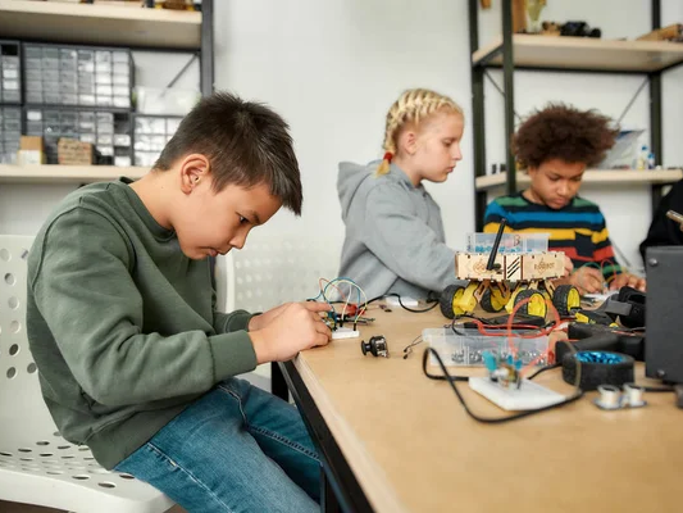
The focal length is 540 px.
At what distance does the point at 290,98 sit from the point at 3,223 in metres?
1.14

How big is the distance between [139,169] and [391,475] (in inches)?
61.5

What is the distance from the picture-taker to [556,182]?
1.90 meters

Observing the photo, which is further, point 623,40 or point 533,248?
point 623,40

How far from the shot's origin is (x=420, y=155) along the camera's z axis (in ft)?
5.40

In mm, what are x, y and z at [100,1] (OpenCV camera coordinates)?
(-745, -787, 1660)

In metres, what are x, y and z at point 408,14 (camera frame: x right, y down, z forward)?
(0.27, -0.99, 2.21)

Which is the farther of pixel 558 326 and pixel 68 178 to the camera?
pixel 68 178

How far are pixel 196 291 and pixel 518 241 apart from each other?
1.99 feet

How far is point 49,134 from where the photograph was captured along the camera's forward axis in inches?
66.8

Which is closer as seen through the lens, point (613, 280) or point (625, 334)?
point (625, 334)

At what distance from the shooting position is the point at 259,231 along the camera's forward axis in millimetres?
2057

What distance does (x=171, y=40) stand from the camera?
1889 millimetres

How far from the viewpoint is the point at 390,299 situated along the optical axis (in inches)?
50.8

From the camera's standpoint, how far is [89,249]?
2.30ft

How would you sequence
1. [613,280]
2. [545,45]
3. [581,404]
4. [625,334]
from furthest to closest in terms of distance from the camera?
[545,45] → [613,280] → [625,334] → [581,404]

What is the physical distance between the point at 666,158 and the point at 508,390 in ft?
8.05

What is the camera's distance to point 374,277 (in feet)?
4.90

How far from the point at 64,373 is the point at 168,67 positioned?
4.84 ft

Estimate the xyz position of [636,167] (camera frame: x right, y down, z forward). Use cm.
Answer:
(119, -36, 218)

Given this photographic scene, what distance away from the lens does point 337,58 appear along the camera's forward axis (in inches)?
84.7

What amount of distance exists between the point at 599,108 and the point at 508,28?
73cm

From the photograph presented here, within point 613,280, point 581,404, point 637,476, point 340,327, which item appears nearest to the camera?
point 637,476
